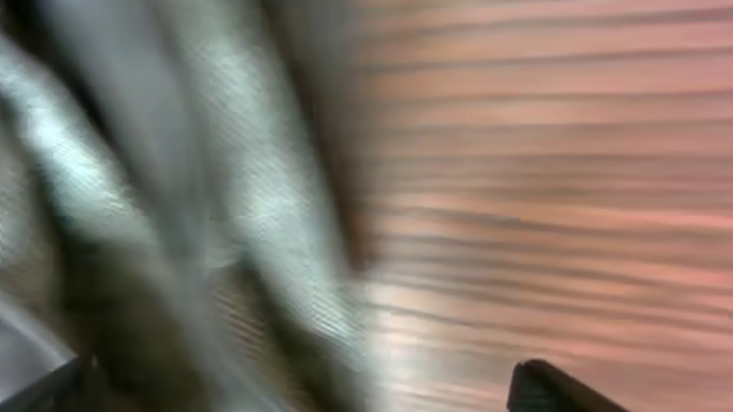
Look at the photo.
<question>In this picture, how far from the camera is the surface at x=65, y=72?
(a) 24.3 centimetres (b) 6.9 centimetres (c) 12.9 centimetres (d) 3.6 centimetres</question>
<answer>c</answer>
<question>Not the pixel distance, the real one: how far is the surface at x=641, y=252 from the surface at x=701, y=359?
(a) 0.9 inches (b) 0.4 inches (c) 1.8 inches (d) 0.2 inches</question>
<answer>c</answer>
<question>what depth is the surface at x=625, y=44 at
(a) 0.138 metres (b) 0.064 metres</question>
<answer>a</answer>
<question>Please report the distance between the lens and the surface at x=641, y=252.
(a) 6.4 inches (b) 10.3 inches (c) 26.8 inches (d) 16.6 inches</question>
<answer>a</answer>
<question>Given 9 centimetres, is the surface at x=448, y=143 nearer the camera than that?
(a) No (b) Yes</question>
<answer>a</answer>
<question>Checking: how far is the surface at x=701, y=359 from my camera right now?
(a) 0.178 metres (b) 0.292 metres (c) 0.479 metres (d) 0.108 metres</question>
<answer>a</answer>
